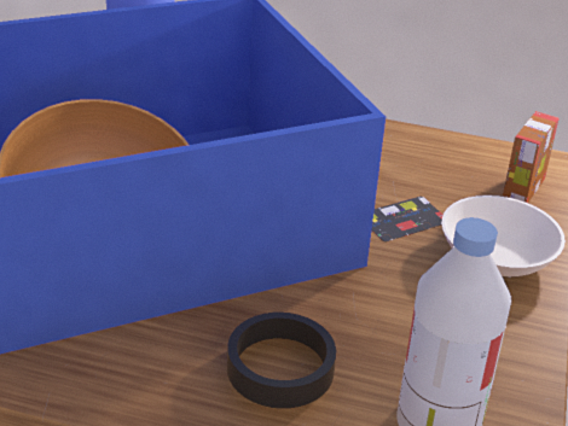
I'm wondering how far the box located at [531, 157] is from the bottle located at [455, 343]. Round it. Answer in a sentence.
The actual distance between the bottle located at [455, 343] and the box located at [531, 157] is close to 15 inches.
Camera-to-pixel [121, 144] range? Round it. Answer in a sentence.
The camera's distance to pixel [121, 144] comes out to 40 inches.
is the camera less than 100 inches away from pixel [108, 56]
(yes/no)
Yes.
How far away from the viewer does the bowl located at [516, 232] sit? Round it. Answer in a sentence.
The bowl located at [516, 232] lies at roughly 40 inches from the camera.
